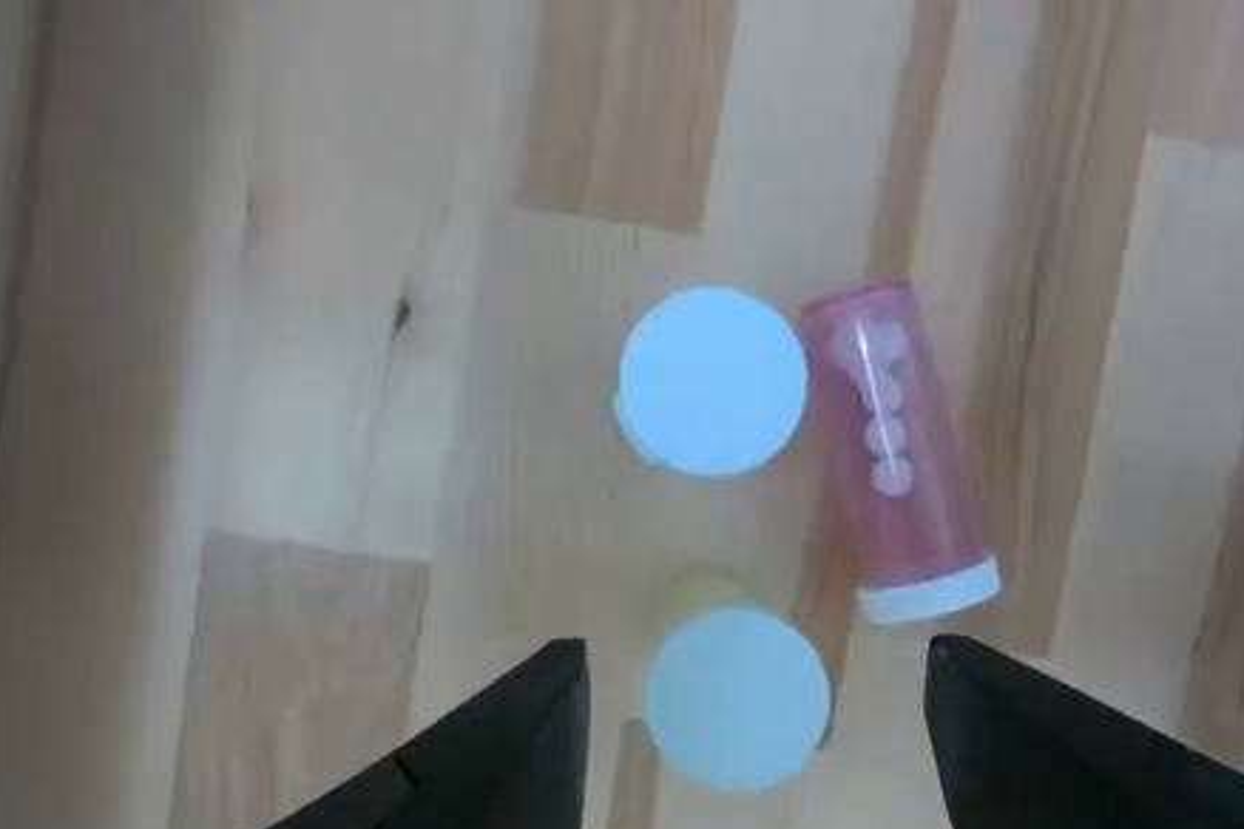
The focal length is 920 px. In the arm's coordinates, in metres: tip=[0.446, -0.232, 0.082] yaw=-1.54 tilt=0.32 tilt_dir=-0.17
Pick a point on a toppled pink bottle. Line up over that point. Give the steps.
Toppled pink bottle: at (898, 469)
Where the gripper would land: (738, 653)
Gap right in the image: about 0.038 m
Gap up in the image: about 0.027 m
Image right, in the arm's axes = (cos(yaw), sin(yaw)) = (cos(-1.54), sin(-1.54)) = (0.031, -1.000)
Image up, in the arm's axes = (-sin(yaw), cos(yaw)) = (1.000, 0.031)
Move = gap right * image right + gap up * image up = 0.038 * (0.031, -1.000) + 0.027 * (1.000, 0.031) = (0.028, -0.037) m
Target = tip + move = (0.446, -0.232) + (0.028, -0.037) = (0.474, -0.269) m
Length of the move = sqrt(0.028^2 + (-0.037)^2) = 0.046 m
Lined up before the move (within 0.02 m)? 0.046 >= 0.02, so no
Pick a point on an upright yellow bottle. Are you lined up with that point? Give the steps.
Upright yellow bottle: at (737, 696)
Where the gripper would land: (738, 653)
Gap right in the image: about 0.000 m
Gap up in the image: about -0.006 m
Image right, in the arm's axes = (cos(yaw), sin(yaw)) = (cos(-1.54), sin(-1.54)) = (0.031, -1.000)
Image up, in the arm's axes = (-sin(yaw), cos(yaw)) = (1.000, 0.031)
Move = gap right * image right + gap up * image up = 0.000 * (0.031, -1.000) + (-0.006) * (1.000, 0.031) = (-0.006, 0.000) m
Target = tip + move = (0.446, -0.232) + (-0.006, 0.000) = (0.440, -0.232) m
Length of the move = sqrt((-0.006)^2 + 0.000^2) = 0.006 m
Lined up (within 0.02 m)? 0.006 < 0.02, so yes
